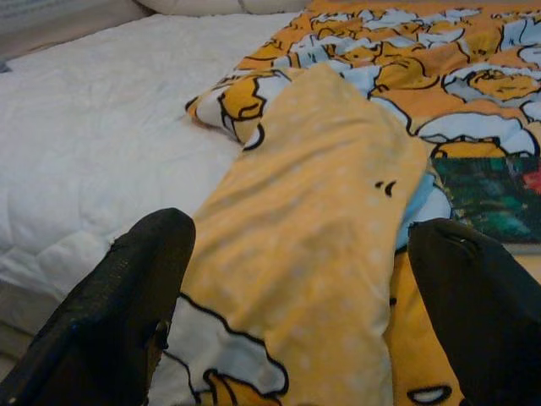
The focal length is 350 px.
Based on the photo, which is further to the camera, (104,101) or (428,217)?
(104,101)

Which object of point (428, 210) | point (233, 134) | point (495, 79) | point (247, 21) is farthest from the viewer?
point (247, 21)

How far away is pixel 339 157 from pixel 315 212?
73mm

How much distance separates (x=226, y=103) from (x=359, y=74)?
10.60 inches

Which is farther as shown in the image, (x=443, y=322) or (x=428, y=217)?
(x=428, y=217)

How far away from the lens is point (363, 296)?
0.861ft

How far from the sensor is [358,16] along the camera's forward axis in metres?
1.045

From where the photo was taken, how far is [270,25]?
1103mm

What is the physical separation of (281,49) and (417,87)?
1.279 feet

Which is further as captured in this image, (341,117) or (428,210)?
(341,117)

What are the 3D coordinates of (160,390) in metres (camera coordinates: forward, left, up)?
(0.377, 0.126, -0.203)

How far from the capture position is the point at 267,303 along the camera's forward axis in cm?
31.2

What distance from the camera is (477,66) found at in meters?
0.657

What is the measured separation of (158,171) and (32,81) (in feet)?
2.029

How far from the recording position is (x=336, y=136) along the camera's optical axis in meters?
0.385

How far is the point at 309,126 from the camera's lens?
400 mm

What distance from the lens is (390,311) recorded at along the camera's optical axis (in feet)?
0.888

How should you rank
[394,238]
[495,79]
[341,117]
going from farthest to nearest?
1. [495,79]
2. [341,117]
3. [394,238]

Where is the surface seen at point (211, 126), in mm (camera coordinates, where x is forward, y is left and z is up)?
(564, 103, 129)

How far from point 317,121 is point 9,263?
0.450 metres

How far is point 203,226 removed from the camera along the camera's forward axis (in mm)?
364

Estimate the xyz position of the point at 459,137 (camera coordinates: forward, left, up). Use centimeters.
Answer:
(45.6, -24.6, 9.0)

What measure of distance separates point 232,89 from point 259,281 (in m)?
0.298
